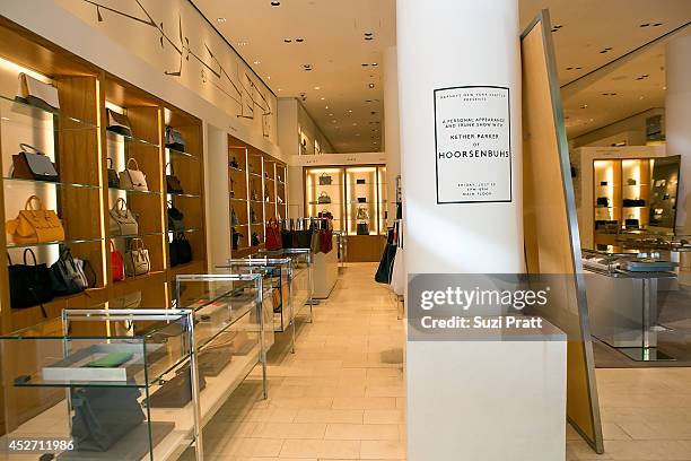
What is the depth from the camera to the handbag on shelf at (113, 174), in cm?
474.6
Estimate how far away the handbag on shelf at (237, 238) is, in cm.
843.8
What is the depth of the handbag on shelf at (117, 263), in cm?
474.6
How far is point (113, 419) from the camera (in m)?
1.952
